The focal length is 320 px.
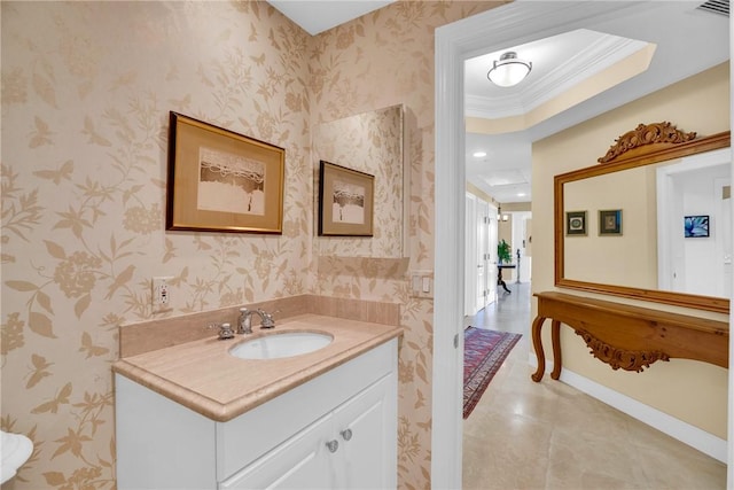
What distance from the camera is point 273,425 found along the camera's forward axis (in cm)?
88

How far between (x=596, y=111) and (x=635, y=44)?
64 centimetres

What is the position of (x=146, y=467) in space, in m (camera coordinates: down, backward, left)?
(0.67, -0.96, 0.67)

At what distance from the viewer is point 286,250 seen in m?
1.64

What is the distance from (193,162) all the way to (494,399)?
2745 millimetres

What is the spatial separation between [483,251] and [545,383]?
3.58 meters

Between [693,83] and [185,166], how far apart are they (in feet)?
9.70

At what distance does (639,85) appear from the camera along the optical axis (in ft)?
7.04

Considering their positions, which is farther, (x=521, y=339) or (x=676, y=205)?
(x=521, y=339)

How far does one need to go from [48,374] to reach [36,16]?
40.3 inches

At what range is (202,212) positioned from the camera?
1.27m

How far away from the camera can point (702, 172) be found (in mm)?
1981

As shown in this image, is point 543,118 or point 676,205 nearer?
point 676,205

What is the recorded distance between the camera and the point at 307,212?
1.77 meters

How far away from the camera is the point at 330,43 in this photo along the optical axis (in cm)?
173

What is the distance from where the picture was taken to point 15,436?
81 cm

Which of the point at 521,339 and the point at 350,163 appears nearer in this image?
the point at 350,163

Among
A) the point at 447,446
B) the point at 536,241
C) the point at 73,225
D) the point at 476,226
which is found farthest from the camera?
the point at 476,226

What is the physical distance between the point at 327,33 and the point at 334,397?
1.80 m

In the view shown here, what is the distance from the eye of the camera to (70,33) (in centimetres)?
96

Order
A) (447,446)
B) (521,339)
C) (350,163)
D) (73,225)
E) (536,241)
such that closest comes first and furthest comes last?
1. (73,225)
2. (447,446)
3. (350,163)
4. (536,241)
5. (521,339)

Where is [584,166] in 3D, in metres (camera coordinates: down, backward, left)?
(-0.68, -2.76, -1.89)

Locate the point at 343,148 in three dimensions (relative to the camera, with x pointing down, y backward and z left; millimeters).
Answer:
(-503, -1664, 123)
